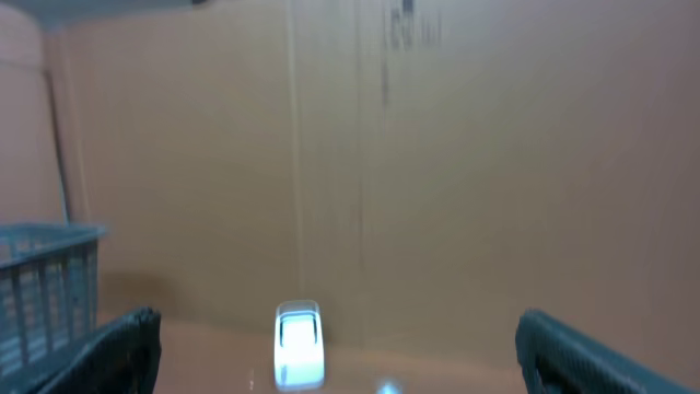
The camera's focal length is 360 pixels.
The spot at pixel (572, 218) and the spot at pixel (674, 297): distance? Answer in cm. Approx. 20.1 centimeters
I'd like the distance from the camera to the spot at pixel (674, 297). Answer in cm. Approx. 58.2 centimeters
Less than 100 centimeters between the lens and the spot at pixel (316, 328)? Yep
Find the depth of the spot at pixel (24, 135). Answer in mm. Approx. 909 millimeters
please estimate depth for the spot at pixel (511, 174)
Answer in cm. Approx. 62.8 centimeters
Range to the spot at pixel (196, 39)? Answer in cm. Approx. 78.0 centimeters
